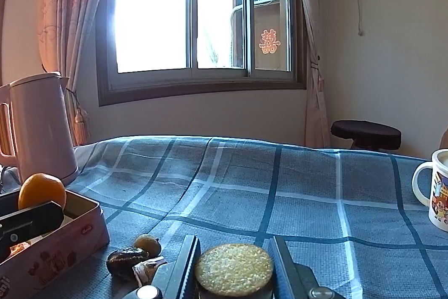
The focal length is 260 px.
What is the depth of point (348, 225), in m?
0.304
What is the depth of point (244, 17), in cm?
167.7
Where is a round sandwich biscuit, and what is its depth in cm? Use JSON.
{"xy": [234, 274], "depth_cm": 9.7}
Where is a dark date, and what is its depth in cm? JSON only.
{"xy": [125, 261], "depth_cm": 21.4}
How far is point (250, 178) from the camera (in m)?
0.417
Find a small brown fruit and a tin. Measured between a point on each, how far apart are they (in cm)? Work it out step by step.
Small brown fruit: at (149, 244), depth ≈ 25.4 cm
Tin: at (60, 257), depth ≈ 21.8 cm
Offset across the image ≈ 9.4 cm
Depth offset = 25.4 - 21.8 = 3.6 cm
Distance = √(offset across the image² + depth offset²) = √(9.4² + 3.6²) = 10.1 cm
